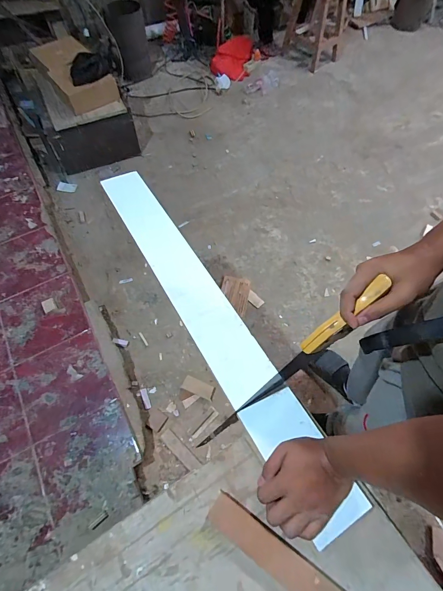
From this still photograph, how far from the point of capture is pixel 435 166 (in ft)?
5.87

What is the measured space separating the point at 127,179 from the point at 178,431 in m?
0.88

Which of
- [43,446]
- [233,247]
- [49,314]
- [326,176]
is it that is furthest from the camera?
[326,176]

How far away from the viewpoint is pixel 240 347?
547mm

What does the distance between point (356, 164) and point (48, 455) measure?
81.56 inches

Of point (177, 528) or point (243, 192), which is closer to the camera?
point (177, 528)

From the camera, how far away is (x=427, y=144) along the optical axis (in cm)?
189.3

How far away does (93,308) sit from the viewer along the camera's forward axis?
51.79 inches

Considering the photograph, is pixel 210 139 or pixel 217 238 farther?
pixel 210 139

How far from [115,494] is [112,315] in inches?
26.83

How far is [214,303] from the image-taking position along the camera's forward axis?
594mm

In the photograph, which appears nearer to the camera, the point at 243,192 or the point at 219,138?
the point at 243,192

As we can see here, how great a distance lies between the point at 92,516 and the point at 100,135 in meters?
1.74

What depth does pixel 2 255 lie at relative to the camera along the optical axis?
1398mm

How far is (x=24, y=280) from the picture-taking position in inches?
52.34

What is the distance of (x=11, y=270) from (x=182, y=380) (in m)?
0.92

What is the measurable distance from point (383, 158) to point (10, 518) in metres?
2.40

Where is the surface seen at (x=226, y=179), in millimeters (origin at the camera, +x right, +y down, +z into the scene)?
(28, -660, 1728)

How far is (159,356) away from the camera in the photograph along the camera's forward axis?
1.27 meters

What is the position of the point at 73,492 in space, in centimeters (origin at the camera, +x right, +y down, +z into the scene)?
(-46.4, 61.7, 95.4)

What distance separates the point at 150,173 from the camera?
1810 millimetres

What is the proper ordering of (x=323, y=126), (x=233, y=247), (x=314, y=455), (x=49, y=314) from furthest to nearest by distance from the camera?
(x=323, y=126)
(x=233, y=247)
(x=49, y=314)
(x=314, y=455)

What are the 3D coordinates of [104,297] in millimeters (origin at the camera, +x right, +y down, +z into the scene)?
(-531, 11, 1384)
